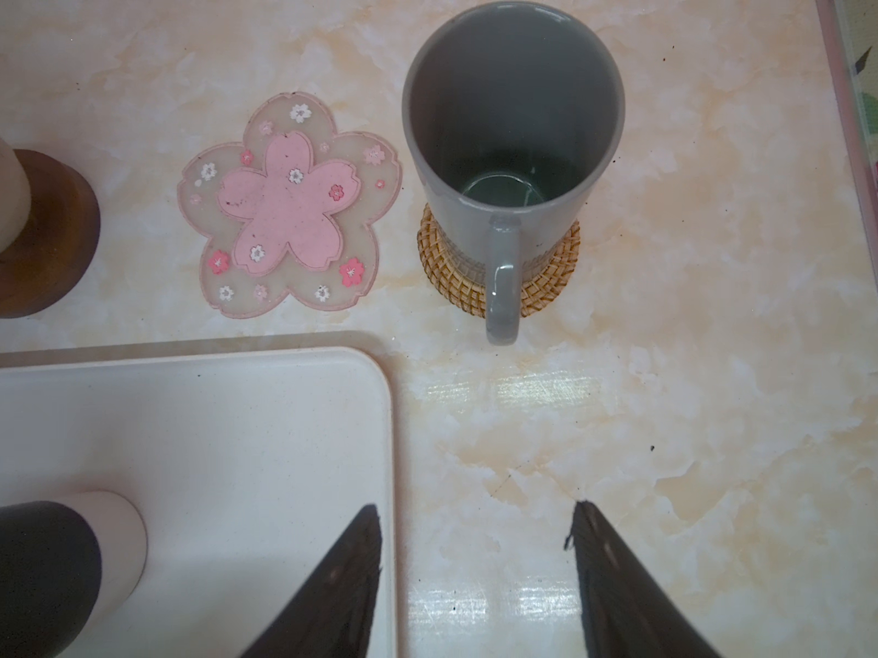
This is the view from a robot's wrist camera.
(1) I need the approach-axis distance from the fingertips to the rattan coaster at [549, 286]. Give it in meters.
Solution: 0.157 m.
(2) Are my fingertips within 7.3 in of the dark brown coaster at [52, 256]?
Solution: No.
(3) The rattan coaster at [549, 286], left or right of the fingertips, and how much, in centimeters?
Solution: 5.0 cm right.
